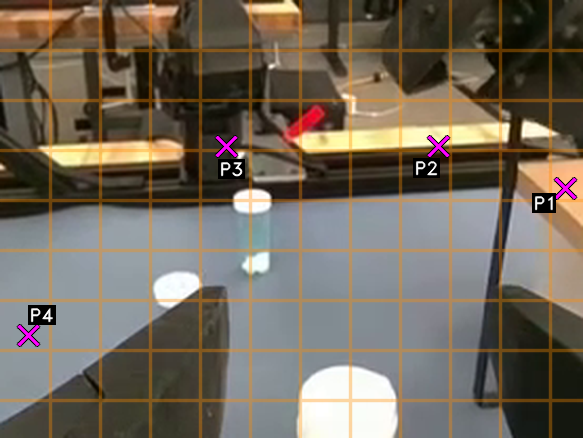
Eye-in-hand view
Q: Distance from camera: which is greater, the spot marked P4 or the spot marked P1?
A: the spot marked P4
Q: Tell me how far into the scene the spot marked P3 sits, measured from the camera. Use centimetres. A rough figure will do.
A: ~63 centimetres
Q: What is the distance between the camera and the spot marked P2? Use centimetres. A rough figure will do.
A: ~72 centimetres
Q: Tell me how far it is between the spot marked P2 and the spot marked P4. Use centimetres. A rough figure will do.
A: ~45 centimetres
